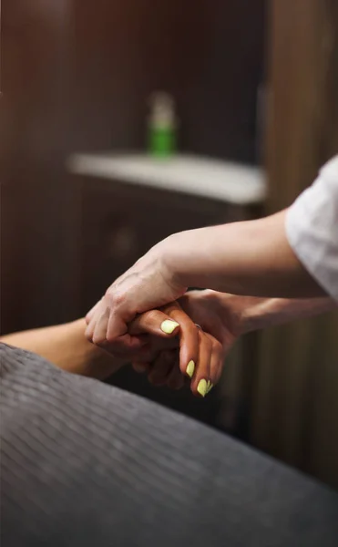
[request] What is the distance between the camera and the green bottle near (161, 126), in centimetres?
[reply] 285.4cm
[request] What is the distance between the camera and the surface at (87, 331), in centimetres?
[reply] 144.5cm
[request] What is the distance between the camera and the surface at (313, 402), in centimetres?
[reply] 249.4cm
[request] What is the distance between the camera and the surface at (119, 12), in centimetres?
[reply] 248.6cm
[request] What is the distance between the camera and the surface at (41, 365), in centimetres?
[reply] 143.1cm
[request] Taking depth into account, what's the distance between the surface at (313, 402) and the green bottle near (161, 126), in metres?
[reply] 0.893m
